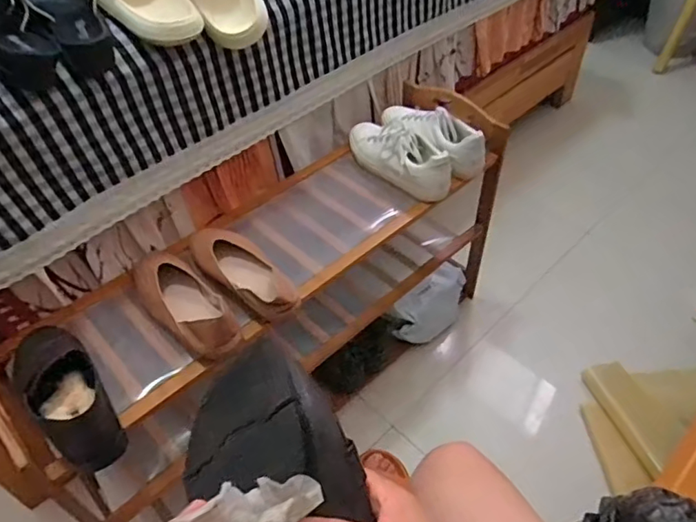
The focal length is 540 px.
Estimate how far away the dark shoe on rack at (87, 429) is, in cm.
66.5
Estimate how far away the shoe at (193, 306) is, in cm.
75.7
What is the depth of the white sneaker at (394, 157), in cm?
95.7
